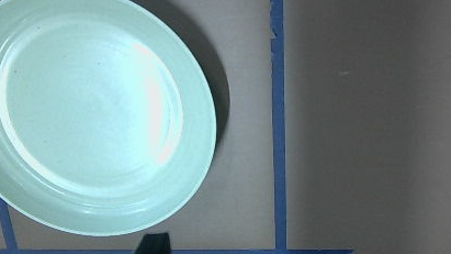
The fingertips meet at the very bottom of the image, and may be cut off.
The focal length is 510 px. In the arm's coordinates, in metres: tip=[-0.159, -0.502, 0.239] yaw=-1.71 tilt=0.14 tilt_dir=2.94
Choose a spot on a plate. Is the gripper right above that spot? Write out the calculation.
Plate: at (82, 109)
Where the gripper would land: (312, 62)
Offset right in the picture ≈ -0.176 m
Offset up in the picture ≈ -0.035 m
Picture right, in the arm's axes = (cos(yaw), sin(yaw)) = (cos(-1.71), sin(-1.71)) = (-0.139, -0.990)
Picture up, in the arm's axes = (-sin(yaw), cos(yaw)) = (0.990, -0.139)
Move = offset right × picture right + offset up × picture up = -0.176 × (-0.139, -0.990) + (-0.035) × (0.990, -0.139) = (-0.010, 0.179) m
New position = tip + move = (-0.159, -0.502) + (-0.010, 0.179) = (-0.169, -0.323) m
Length of the move = √((-0.010)² + 0.179²) = 0.179 m
Lined up (within 0.02 m)? 0.179 ≥ 0.02, so no
